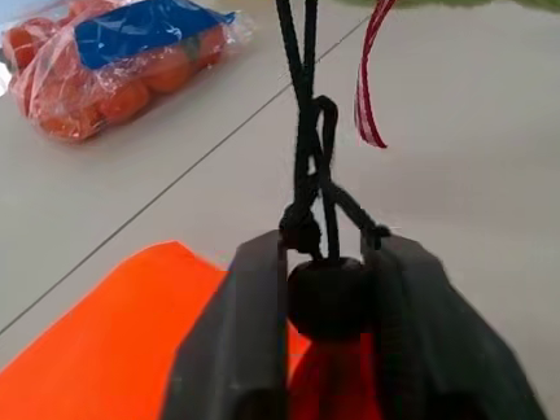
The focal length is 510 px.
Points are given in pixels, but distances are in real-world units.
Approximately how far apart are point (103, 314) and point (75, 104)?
228 millimetres

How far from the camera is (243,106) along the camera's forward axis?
322mm

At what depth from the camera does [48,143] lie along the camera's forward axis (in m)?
0.40

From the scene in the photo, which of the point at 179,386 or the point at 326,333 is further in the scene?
the point at 326,333

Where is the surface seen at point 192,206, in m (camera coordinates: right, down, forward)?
(-0.044, -0.002, 0.256)

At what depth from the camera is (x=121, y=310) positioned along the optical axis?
16.3 cm

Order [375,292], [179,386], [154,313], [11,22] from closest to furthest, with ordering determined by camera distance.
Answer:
1. [179,386]
2. [375,292]
3. [154,313]
4. [11,22]

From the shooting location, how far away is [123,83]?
1.144 feet

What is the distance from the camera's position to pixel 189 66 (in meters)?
0.38

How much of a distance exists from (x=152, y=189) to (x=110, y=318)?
0.13m

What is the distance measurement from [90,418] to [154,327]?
0.03m

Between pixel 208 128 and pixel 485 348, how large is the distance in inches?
10.59

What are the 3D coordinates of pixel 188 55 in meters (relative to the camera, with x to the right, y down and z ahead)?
(-0.066, -0.112, 0.369)

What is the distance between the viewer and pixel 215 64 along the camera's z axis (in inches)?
15.56

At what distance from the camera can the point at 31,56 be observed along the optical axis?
1.376 ft

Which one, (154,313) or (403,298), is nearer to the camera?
(403,298)

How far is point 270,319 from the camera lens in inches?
2.74
